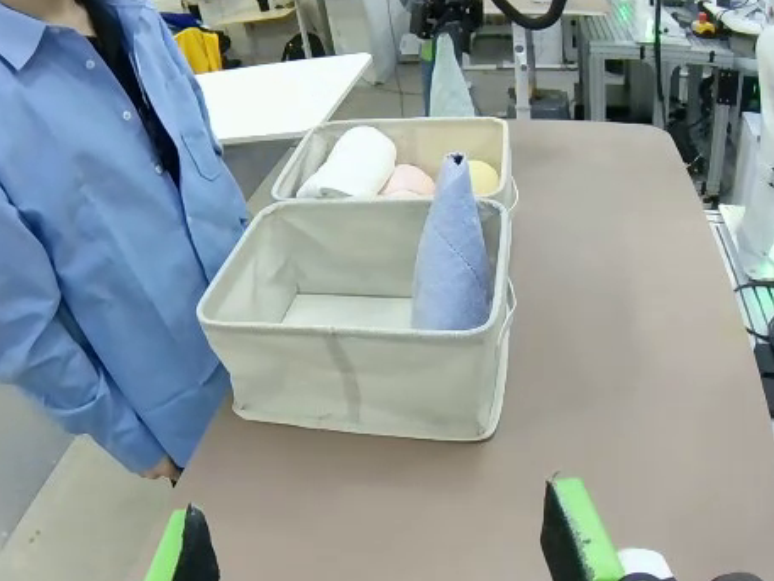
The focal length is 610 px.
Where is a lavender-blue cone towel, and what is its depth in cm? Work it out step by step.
Pixel: (453, 246)
Edge pixels: (420, 242), (485, 242)
Size in pixels = 485 - 420 = 65 px
True size ≈ 6.4 cm
Depth = focal length * true size / size in pixels = 610 * 6.4 / 65 = 60.1 cm
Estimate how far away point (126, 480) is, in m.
1.774
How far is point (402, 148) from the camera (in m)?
0.852
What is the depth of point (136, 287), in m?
0.591
